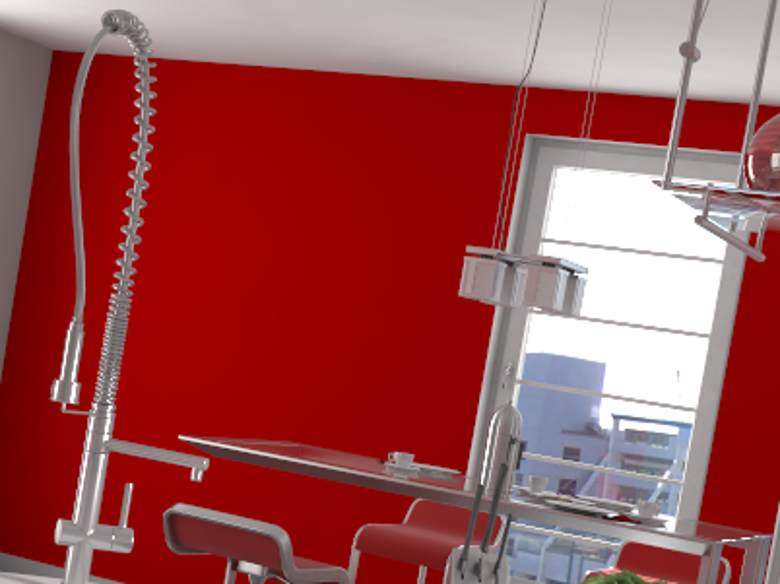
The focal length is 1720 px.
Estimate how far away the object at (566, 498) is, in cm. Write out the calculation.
Endpoints: (524, 491), (596, 501)
Real size ≈ 21.9 cm
Apparent size = sqrt((596 - 524)^2 + (501 - 491)^2) = 73 px
Distance = focal length * real size / apparent size = 1720 * 21.9 / 73 = 516.0 cm
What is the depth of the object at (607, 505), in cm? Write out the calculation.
Endpoints: (566, 502), (638, 510)
Real size ≈ 22.8 cm
Apparent size = sqrt((638 - 566)^2 + (510 - 502)^2) = 72 px
Distance = focal length * real size / apparent size = 1720 * 22.8 / 72 = 544.7 cm
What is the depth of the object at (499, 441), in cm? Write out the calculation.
Endpoints: (505, 405), (486, 491)
Real size ≈ 27.4 cm
Apparent size = sqrt((505 - 486)^2 + (491 - 405)^2) = 88 px
Distance = focal length * real size / apparent size = 1720 * 27.4 / 88 = 535.5 cm
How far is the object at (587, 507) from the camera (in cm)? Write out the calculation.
Endpoints: (536, 499), (628, 510)
Real size ≈ 26.7 cm
Apparent size = sqrt((628 - 536)^2 + (510 - 499)^2) = 93 px
Distance = focal length * real size / apparent size = 1720 * 26.7 / 93 = 493.8 cm
